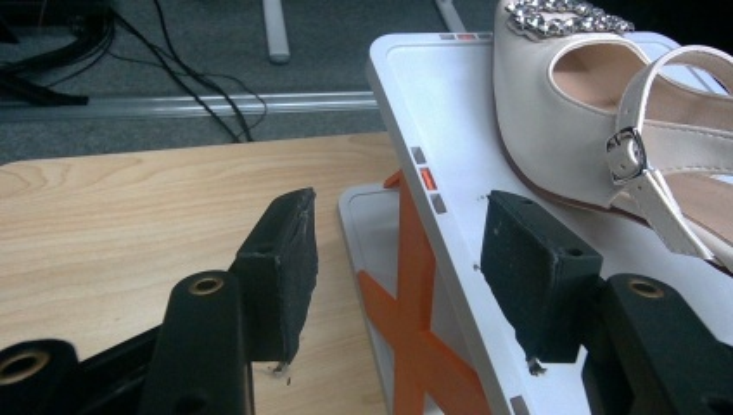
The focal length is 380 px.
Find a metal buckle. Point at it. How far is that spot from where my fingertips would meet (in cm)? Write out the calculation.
Where the fingertips would meet: at (398, 232), depth ≈ 11.4 cm
Metal buckle: at (624, 151), depth ≈ 12.0 cm
Ahead = object depth − fingertip depth = 12.0 − 11.4 = 0.6 cm
Right of the fingertips ≈ 7.3 cm
Down from the fingertips ≈ -2.6 cm
Total distance = √(ahead² + right² + down²) = √(0.6² + 7.3² + (-2.6)²) = 7.8 cm
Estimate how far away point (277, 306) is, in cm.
7.4
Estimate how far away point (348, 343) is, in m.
0.293
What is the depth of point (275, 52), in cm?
130.5
